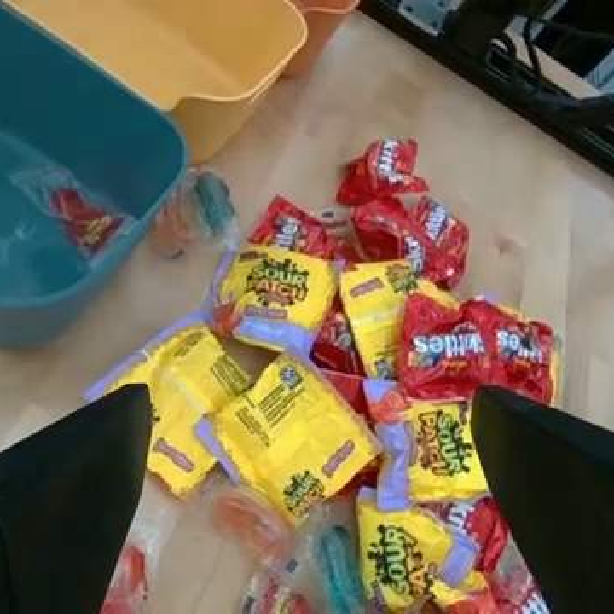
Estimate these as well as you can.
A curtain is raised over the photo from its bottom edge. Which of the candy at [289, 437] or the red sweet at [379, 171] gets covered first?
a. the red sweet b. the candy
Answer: b
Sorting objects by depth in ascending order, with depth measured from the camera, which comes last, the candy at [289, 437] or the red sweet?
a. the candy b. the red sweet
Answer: b
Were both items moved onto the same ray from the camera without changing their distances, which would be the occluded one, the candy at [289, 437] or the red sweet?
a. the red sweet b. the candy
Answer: a
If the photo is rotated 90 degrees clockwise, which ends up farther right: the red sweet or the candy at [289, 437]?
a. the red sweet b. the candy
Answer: a
